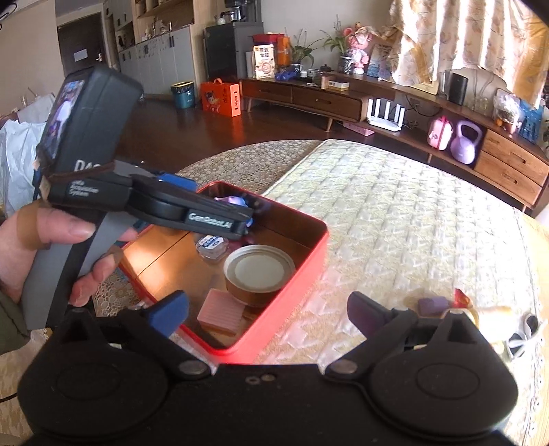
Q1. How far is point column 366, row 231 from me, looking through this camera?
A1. 36.0 centimetres

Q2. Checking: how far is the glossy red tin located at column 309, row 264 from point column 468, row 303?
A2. 20.8 centimetres

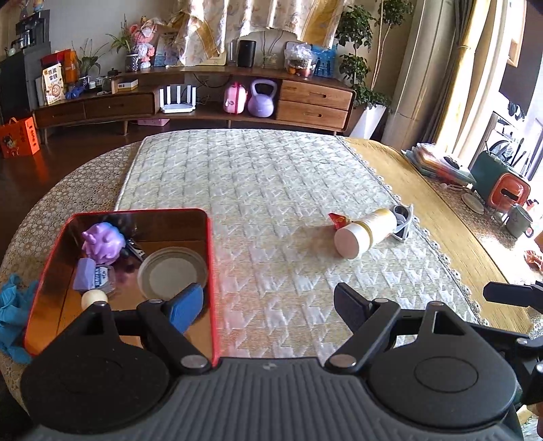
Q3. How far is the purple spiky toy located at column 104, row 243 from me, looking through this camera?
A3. 23.8 centimetres

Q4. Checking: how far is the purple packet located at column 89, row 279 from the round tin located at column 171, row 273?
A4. 9.6 centimetres

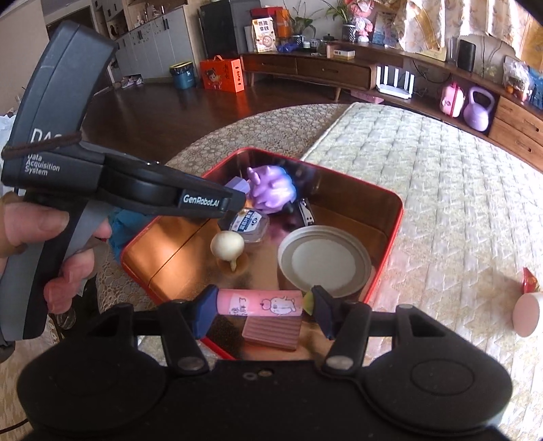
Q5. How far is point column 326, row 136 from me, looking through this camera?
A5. 38.8 centimetres

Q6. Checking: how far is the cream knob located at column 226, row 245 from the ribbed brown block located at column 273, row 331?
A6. 8.7 centimetres

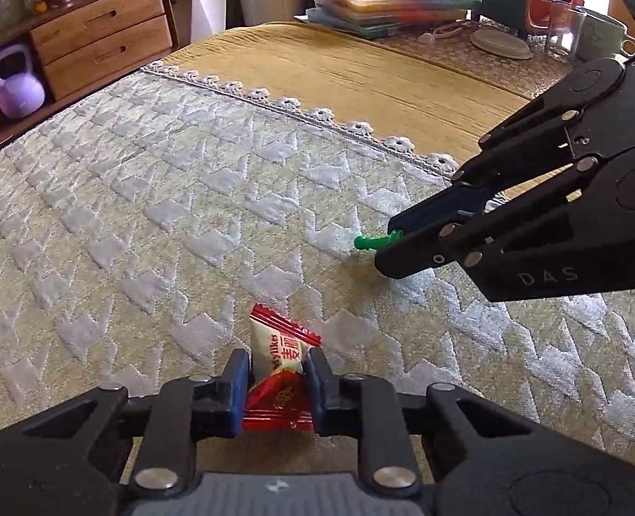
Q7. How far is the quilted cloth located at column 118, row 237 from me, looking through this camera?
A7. 22.7 centimetres

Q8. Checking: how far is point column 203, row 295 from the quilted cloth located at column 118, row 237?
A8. 7.7 centimetres

